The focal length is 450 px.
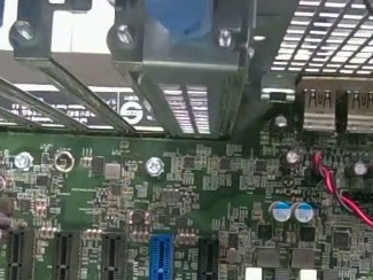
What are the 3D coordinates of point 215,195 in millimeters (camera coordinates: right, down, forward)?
(13, 25, 198)

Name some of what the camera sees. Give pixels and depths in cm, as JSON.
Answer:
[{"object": "board", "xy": [193, 233], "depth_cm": 19.6}]

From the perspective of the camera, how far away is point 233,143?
200mm

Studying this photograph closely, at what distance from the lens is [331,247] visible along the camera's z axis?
0.191m

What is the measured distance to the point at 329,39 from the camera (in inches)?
5.16

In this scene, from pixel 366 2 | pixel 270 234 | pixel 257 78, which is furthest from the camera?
pixel 270 234

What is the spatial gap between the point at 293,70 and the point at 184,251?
0.090 metres

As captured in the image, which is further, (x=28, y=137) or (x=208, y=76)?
(x=28, y=137)

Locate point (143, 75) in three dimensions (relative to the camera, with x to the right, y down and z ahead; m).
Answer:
(-0.009, -0.014, 0.103)

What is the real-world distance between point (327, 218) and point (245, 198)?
37 mm

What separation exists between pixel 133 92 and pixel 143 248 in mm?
94

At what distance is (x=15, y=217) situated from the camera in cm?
20.2

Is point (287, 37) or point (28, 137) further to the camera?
point (28, 137)

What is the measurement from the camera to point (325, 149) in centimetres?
19.5

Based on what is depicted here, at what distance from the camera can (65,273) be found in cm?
18.8

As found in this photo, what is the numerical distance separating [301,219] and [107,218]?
0.084 metres

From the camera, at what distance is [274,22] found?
0.119m

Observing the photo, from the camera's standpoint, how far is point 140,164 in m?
0.202
